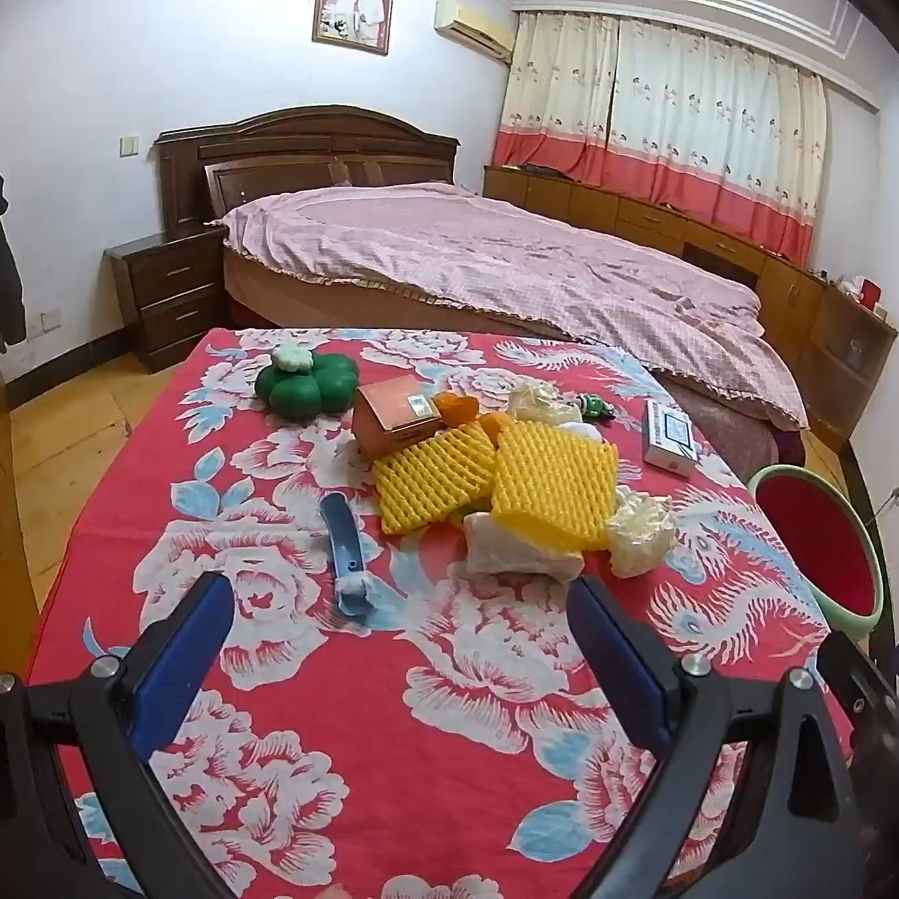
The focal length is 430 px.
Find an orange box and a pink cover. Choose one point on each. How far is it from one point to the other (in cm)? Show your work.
Orange box: pixel (394, 416), depth ≈ 27.5 cm
Pink cover: pixel (640, 313), depth ≈ 76.6 cm
Gap in the image plane ≈ 58.2 cm
Depth gap = 76.6 − 27.5 = 49.1 cm
Distance = √(gap in the image plane² + depth gap²) = √(58.2² + 49.1²) = 76.1 cm
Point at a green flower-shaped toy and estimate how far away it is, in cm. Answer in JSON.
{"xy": [302, 385], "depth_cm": 34.2}
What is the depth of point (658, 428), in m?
0.340
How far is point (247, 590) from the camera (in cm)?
22.3
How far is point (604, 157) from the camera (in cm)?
237.1
